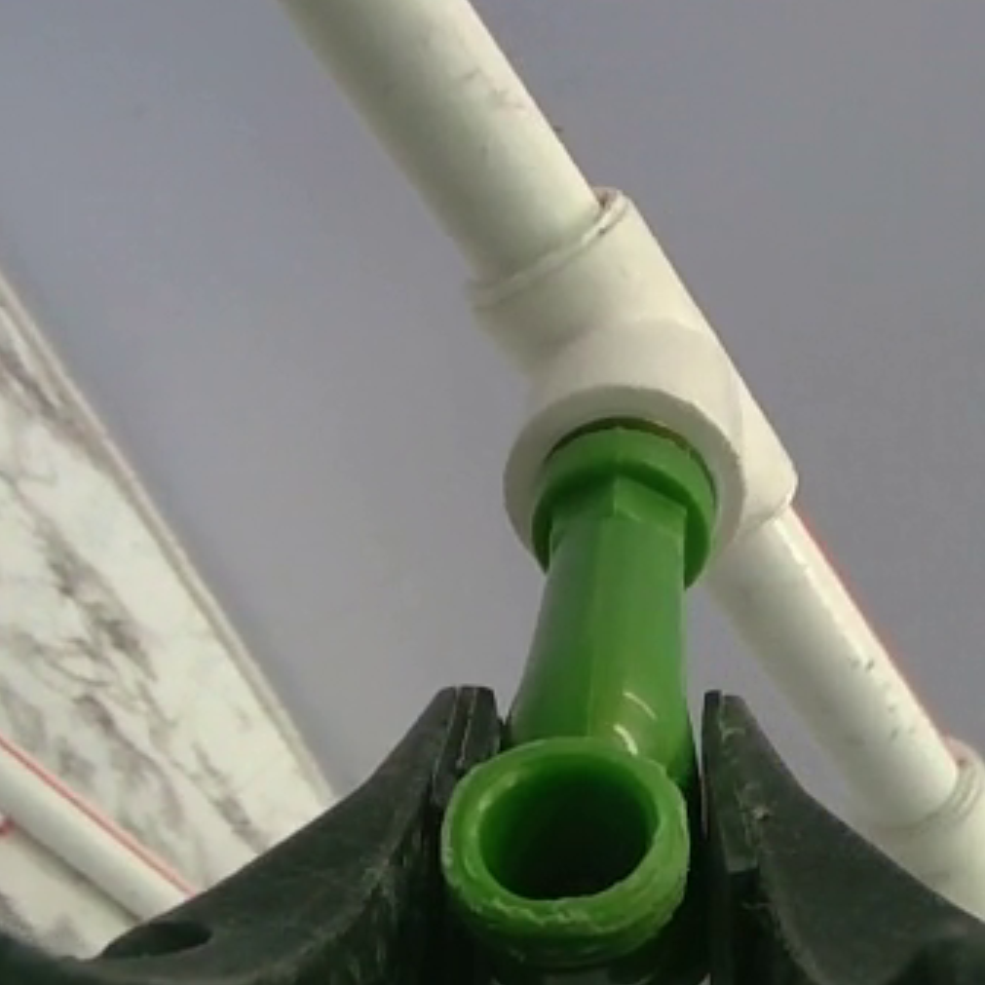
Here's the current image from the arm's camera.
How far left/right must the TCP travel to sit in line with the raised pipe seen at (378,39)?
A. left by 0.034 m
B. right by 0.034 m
A
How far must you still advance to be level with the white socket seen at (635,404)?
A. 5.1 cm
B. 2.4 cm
A
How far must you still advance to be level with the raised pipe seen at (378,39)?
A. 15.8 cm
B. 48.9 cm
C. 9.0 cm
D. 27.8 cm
C
